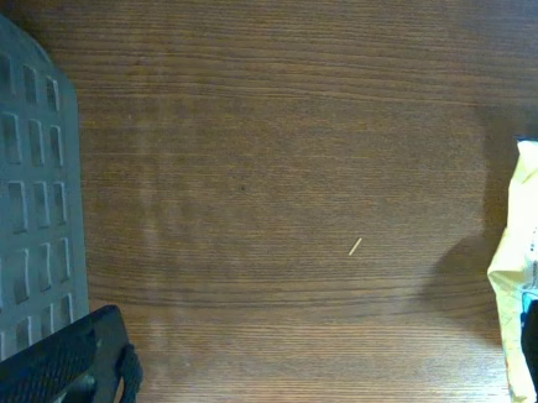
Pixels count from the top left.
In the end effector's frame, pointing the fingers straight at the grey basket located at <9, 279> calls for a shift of 16.2 centimetres to the left and 6.1 centimetres down.
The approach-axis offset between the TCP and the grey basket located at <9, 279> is 8.9 centimetres.
